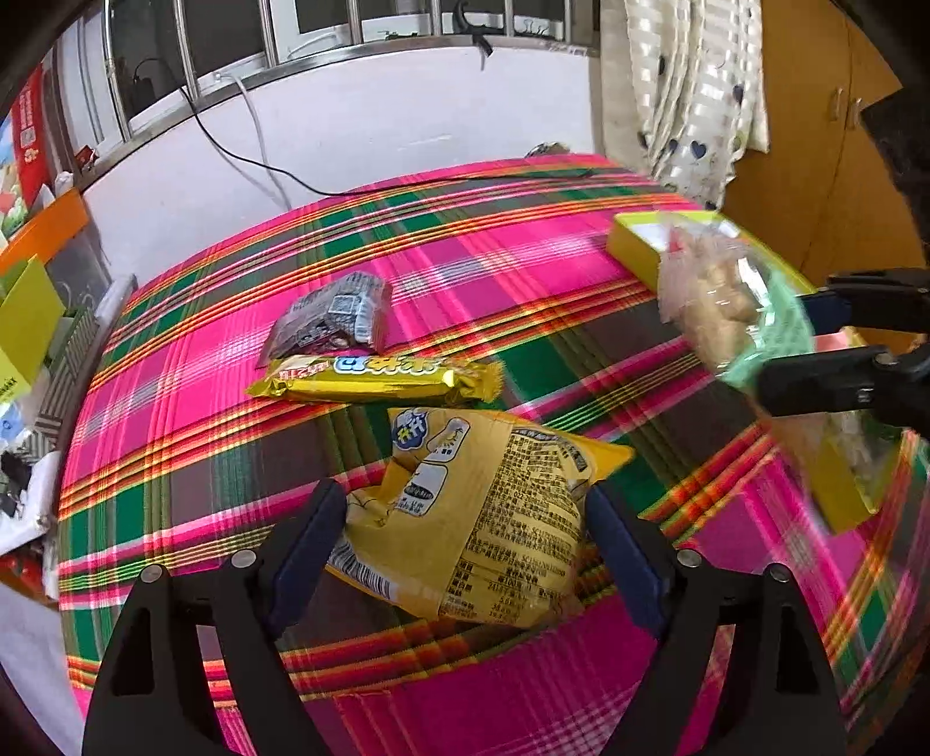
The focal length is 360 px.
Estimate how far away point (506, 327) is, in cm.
21.2
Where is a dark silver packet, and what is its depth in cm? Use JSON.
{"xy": [332, 320], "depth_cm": 18.9}
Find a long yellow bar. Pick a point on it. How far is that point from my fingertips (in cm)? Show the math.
Where the fingertips would meet: pixel (461, 484), depth ≈ 13.1 cm
Long yellow bar: pixel (378, 378), depth ≈ 16.6 cm
Forward = object depth - fingertip depth = 16.6 - 13.1 = 3.5 cm
Right of the fingertips ≈ -3.9 cm
Down from the fingertips ≈ -4.1 cm
Distance = √(forward² + right² + down²) = √(3.5² + (-3.9)² + (-4.1)²) = 6.7 cm
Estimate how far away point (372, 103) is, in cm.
43.6
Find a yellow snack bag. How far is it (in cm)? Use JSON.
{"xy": [477, 512], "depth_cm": 9.7}
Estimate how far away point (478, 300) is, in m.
0.230
